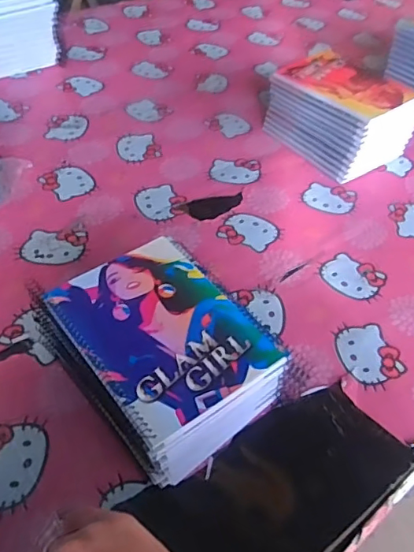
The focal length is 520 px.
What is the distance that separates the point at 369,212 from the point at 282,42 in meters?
0.636

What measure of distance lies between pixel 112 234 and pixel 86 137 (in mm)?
264

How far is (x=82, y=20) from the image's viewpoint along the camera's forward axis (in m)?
1.262

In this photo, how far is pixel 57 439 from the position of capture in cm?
53.1

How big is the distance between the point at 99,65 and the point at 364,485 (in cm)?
96.2

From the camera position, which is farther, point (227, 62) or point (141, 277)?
point (227, 62)

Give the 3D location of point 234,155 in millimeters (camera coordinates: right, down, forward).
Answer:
(47, -208, 904)

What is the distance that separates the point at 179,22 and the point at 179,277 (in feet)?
3.249

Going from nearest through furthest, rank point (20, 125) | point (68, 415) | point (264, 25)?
1. point (68, 415)
2. point (20, 125)
3. point (264, 25)

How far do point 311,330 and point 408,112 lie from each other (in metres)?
0.446

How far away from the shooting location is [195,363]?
476mm

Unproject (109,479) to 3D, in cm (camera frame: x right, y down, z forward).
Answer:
(-9.3, 19.3, 50.7)

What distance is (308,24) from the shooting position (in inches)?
52.27

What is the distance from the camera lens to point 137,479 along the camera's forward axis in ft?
1.666

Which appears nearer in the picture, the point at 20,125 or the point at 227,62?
the point at 20,125

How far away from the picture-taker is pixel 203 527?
48.3 cm

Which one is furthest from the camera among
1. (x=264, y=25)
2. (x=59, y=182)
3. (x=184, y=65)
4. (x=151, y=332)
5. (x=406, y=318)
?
(x=264, y=25)

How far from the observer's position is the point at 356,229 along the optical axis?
2.571ft

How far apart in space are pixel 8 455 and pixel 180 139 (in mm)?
600

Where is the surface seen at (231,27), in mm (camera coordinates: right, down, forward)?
(60, -625, 1302)

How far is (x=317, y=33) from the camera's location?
4.212 feet

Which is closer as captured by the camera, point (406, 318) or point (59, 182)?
point (406, 318)

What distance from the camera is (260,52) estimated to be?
1197 millimetres
